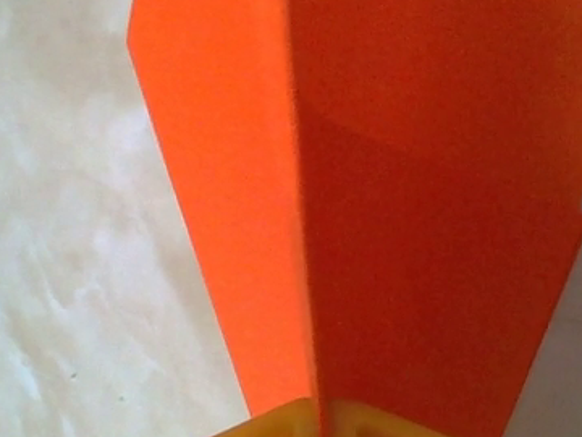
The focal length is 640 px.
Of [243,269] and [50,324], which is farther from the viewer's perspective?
[50,324]

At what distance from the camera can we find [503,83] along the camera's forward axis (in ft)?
0.27

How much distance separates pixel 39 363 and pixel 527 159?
0.413 feet

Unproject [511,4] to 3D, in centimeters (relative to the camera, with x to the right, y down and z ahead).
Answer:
(2.9, -2.8, 8.1)

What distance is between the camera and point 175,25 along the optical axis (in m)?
0.13

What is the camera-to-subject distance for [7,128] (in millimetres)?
162

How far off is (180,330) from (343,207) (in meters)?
0.05

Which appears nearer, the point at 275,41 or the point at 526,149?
the point at 526,149

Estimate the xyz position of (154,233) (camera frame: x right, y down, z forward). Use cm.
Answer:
(-2.8, 0.3, 13.3)

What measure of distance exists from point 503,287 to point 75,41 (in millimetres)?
110

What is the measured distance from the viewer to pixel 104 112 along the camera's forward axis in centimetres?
14.1

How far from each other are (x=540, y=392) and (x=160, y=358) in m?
0.08

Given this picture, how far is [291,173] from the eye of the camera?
0.11 metres

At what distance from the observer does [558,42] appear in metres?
0.08

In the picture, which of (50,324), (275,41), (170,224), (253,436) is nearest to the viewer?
(253,436)

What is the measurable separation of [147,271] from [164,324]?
1.2cm

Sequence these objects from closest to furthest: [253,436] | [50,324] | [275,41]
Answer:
[253,436] < [275,41] < [50,324]

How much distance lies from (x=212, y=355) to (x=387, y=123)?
0.06 m

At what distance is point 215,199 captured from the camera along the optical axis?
4.79 inches

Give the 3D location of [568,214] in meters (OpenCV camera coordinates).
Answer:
(0.037, -0.001, 0.084)

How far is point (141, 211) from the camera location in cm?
13.5

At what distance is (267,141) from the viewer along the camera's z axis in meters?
0.11

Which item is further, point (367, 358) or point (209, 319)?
point (209, 319)
